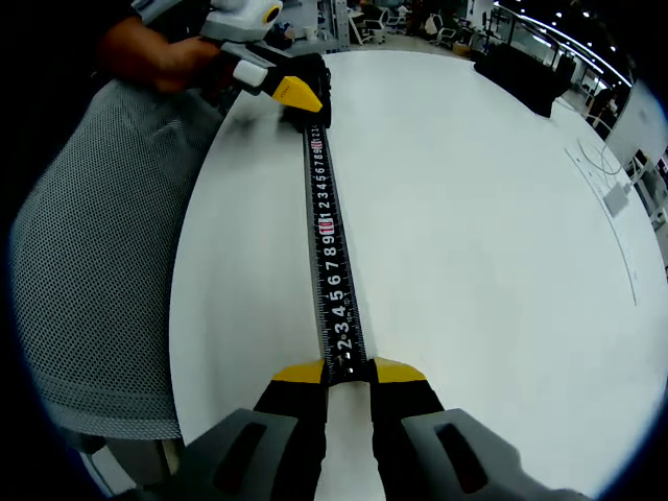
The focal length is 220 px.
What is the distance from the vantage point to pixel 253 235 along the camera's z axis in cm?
17.1

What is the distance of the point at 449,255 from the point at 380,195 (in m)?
0.073

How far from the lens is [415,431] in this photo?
0.048 m

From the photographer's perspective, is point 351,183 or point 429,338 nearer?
point 429,338

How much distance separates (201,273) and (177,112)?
0.254 m

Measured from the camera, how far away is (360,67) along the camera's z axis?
32.1cm

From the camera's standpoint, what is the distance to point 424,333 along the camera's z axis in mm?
130

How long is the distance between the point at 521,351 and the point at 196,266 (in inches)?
10.75

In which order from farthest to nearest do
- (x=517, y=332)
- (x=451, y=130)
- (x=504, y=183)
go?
(x=451, y=130) > (x=504, y=183) > (x=517, y=332)

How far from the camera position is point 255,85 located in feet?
0.513

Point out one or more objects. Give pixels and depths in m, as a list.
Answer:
- blade (325, 235): 0.146 m
- case (311, 86): 0.177 m

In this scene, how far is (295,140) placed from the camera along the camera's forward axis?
0.219 metres

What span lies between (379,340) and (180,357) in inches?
6.27

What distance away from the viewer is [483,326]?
12.6cm

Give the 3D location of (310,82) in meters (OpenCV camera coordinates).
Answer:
(-0.033, -0.178, 0.175)

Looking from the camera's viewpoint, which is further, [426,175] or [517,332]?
[426,175]

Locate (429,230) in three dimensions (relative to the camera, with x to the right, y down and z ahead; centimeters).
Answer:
(6.7, -2.0, 16.0)

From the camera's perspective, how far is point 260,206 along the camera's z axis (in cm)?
18.3
